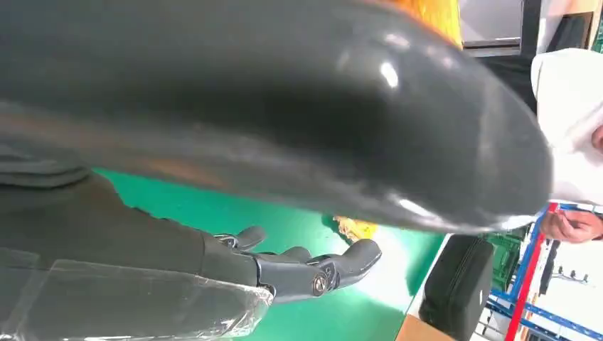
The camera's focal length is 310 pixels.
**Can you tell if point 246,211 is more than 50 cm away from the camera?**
No

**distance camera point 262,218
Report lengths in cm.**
Approximately 31.5 cm

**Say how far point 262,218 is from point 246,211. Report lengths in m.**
Approximately 0.024 m

